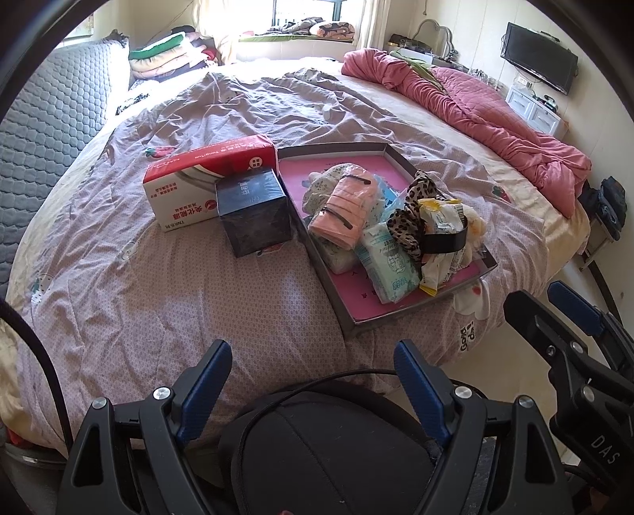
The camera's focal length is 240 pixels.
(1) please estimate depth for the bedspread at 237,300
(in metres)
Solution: The bedspread at 237,300 sits 0.245 metres from the camera.
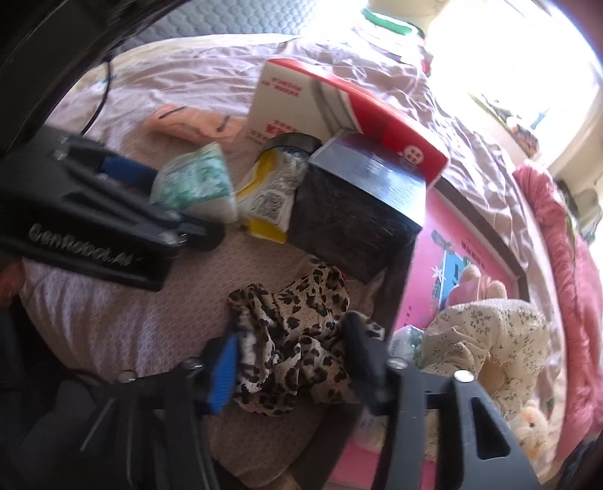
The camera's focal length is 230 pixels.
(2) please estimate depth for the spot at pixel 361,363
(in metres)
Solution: The spot at pixel 361,363 sits 0.083 metres from the camera.
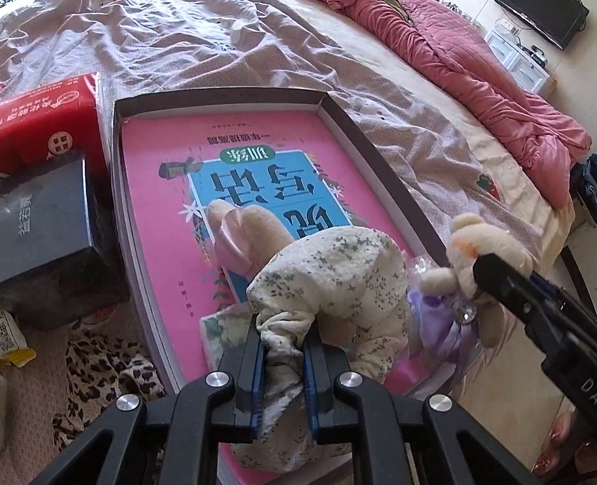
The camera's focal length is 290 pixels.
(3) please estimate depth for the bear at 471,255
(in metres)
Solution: The bear at 471,255 sits 0.146 metres from the camera.
